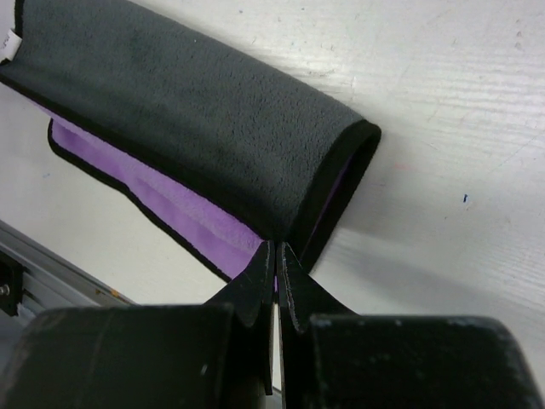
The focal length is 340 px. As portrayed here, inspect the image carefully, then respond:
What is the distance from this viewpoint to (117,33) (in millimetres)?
228

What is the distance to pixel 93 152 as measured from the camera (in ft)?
0.98

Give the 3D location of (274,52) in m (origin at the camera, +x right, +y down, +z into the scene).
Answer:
(-0.003, -0.098, 0.208)

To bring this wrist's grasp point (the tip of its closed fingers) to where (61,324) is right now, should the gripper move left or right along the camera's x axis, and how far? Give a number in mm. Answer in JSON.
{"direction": "left", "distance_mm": 20}

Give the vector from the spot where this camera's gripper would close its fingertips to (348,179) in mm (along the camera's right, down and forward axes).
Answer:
(39, -34, 33)

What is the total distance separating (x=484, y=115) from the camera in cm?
15.8

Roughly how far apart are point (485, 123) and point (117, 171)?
27.1 centimetres

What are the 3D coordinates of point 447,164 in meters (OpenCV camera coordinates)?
(0.085, -0.023, 0.168)

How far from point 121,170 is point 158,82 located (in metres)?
0.10

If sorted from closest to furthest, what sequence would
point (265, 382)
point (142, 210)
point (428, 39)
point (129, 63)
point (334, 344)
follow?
point (334, 344) → point (265, 382) → point (428, 39) → point (129, 63) → point (142, 210)

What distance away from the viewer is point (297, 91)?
182 mm

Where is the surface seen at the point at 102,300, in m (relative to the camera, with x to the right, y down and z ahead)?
(-0.176, 0.090, 0.331)

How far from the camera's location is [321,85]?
19.6 centimetres

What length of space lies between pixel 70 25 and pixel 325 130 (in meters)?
0.21

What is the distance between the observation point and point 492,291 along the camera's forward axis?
16.5cm

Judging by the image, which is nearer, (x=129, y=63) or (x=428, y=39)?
(x=428, y=39)

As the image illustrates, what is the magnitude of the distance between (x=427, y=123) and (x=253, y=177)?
0.327 feet

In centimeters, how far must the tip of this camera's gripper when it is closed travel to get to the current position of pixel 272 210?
4.9

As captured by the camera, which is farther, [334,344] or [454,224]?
[454,224]

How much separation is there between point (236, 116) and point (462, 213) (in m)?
0.14

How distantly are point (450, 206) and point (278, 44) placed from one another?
5.42 inches

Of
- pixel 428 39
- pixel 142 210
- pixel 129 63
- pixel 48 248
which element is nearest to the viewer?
pixel 428 39

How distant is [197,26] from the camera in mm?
235

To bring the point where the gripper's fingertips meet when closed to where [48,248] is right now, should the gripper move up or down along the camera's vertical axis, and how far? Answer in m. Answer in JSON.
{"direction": "down", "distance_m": 0.025}

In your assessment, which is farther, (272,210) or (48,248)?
(48,248)

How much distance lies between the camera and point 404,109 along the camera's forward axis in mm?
175

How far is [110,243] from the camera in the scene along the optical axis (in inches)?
12.34
